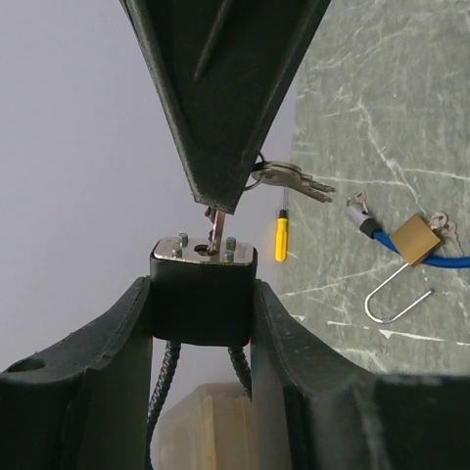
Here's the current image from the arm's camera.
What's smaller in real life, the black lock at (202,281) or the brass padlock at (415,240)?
black lock

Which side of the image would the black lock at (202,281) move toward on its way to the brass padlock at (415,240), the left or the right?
right

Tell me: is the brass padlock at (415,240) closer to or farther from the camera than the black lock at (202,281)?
farther

